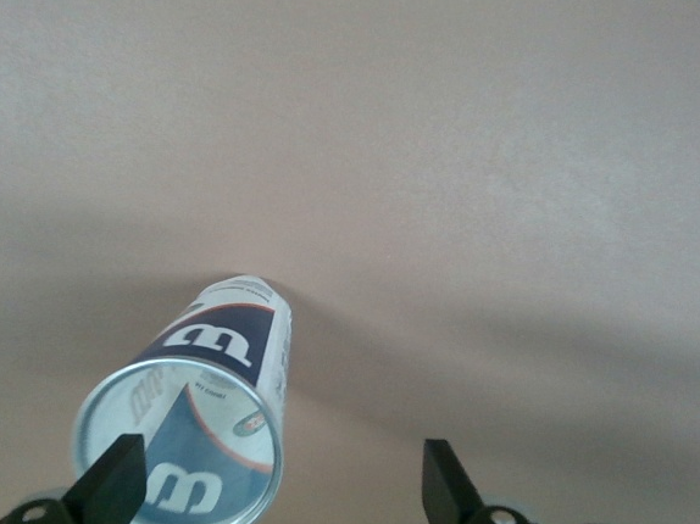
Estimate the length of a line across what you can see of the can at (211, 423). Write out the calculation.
True span ≈ 7.4 cm
Endpoints: (145, 349), (275, 495)
Span in pixels = √((275 − 145)² + (495 − 349)²) = 195 px
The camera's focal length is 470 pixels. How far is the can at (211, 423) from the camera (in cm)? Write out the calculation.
Distance from the camera = focal length × true span / span in pixels = 470 × 7.4 / 195 = 17.8 cm
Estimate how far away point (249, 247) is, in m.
0.36
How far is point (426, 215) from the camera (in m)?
0.36
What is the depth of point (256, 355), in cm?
20.0
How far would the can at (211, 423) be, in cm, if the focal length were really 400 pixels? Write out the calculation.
Distance from the camera = focal length × true span / span in pixels = 400 × 7.4 / 195 = 15.2 cm
